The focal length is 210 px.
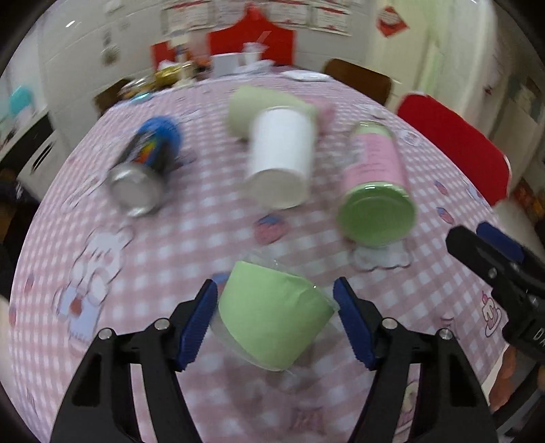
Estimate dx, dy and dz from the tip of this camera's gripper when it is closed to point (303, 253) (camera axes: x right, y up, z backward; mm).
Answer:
(24, 14, -40)

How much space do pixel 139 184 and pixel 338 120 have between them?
350mm

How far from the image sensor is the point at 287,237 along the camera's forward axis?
0.588 feet

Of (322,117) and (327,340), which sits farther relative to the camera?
(322,117)

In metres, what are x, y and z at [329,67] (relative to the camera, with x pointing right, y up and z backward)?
(0.263, 0.762, -0.762)

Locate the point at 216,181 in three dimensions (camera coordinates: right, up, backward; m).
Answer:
(-0.064, 0.051, -0.221)

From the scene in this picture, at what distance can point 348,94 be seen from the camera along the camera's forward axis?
490 millimetres

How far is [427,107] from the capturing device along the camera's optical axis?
17.69 inches

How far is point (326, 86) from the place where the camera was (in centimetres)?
53.3

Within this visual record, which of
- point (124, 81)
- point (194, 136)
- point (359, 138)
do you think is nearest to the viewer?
point (359, 138)

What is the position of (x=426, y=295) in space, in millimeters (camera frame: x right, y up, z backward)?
(136, -61, -145)

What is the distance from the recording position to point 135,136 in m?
0.171

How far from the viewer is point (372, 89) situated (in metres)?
0.607

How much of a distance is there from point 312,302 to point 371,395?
0.156 ft

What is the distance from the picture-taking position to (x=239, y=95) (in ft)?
0.710

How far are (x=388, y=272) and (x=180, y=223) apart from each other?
0.194m

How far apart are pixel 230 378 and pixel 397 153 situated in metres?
0.232

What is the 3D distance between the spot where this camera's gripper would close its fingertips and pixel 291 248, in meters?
0.047

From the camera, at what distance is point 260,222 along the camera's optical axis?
188mm

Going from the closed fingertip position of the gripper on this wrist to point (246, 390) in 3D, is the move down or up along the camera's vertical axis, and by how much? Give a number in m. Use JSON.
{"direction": "down", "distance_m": 0.069}

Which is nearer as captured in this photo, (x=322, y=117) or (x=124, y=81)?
(x=322, y=117)

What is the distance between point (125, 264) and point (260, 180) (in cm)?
14.3

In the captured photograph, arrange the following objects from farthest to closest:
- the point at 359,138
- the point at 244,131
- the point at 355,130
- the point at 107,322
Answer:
the point at 244,131 → the point at 355,130 → the point at 359,138 → the point at 107,322

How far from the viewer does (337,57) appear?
975mm

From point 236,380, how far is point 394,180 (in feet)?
0.574

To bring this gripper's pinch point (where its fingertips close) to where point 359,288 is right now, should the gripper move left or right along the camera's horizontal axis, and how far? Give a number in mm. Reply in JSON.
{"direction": "right", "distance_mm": 67}

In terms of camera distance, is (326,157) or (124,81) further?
(124,81)
